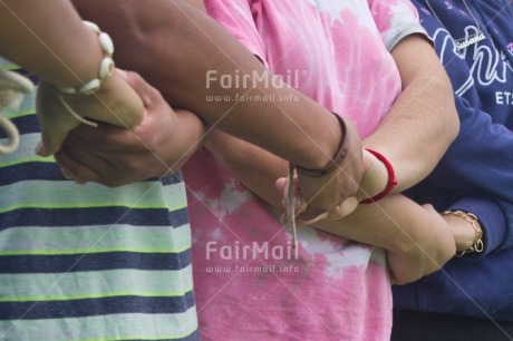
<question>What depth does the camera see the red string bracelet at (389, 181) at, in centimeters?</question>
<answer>141.5 centimeters</answer>
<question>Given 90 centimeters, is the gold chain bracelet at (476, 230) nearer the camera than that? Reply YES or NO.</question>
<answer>NO</answer>
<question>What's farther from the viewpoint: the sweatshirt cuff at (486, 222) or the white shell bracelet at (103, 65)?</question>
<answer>the sweatshirt cuff</answer>
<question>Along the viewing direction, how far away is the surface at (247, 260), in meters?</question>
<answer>1.434 meters</answer>
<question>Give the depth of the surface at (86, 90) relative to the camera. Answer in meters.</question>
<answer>1.097 meters</answer>
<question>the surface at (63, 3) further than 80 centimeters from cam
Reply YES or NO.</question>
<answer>YES</answer>
